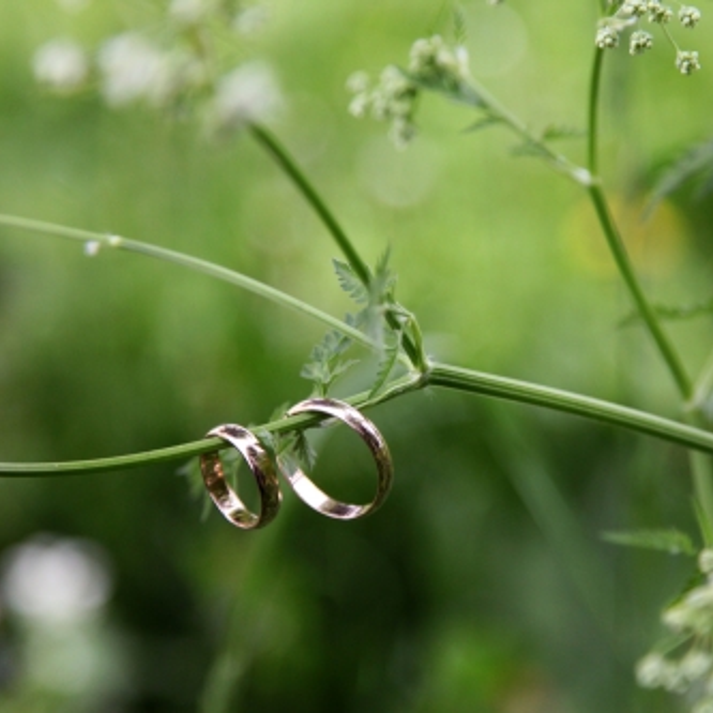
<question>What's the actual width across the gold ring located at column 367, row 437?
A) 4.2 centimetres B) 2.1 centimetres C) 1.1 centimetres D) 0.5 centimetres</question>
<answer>B) 2.1 centimetres</answer>
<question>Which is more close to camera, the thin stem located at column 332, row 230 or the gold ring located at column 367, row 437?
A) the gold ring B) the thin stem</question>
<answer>A) the gold ring</answer>
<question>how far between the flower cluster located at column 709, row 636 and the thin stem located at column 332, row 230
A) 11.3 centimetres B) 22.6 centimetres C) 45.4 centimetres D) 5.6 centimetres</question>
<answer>A) 11.3 centimetres</answer>
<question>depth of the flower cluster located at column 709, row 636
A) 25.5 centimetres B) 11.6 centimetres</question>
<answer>A) 25.5 centimetres</answer>
